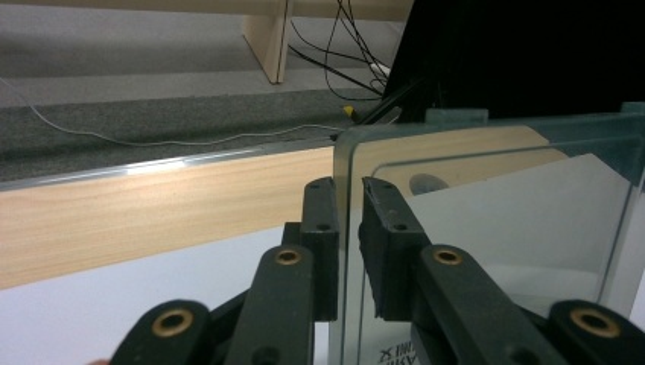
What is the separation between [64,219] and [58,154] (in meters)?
1.071

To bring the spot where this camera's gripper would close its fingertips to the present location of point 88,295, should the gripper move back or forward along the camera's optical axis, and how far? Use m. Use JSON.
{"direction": "forward", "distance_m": 0.076}

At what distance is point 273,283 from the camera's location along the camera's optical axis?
0.202 ft

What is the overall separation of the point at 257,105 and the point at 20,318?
1387 millimetres

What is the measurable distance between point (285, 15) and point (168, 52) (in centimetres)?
64.7

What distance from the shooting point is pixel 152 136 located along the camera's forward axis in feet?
3.988

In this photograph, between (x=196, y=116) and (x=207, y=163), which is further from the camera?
(x=196, y=116)

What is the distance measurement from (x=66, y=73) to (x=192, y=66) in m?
0.507

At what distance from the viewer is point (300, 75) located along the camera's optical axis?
1760 millimetres

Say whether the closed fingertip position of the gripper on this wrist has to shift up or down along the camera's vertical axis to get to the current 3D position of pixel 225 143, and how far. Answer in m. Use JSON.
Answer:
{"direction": "up", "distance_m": 0.159}

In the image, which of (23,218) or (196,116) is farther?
(196,116)

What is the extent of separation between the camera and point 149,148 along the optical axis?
1.176m

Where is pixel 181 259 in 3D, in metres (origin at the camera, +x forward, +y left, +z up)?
(0.216, 0.092, -0.050)

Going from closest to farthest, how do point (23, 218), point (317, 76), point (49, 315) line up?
point (49, 315), point (23, 218), point (317, 76)

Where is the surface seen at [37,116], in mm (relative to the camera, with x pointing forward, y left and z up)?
(1159, 1010, 236)

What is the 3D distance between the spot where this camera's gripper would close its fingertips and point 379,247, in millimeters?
33

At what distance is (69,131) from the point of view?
3.745 ft

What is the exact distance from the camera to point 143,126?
123.7cm

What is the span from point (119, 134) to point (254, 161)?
1.105 metres

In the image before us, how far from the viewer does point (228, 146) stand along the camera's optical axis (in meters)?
1.273

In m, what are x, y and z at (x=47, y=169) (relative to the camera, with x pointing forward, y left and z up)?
(1.019, 0.855, 0.042)

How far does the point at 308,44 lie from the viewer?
1.995 meters

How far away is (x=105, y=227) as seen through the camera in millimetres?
243

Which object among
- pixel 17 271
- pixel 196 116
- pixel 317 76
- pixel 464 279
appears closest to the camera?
pixel 464 279

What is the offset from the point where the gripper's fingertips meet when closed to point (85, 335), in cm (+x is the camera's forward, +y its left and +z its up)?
(6.2, 13.7, -7.4)

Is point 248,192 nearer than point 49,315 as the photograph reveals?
No

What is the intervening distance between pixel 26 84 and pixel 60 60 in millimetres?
213
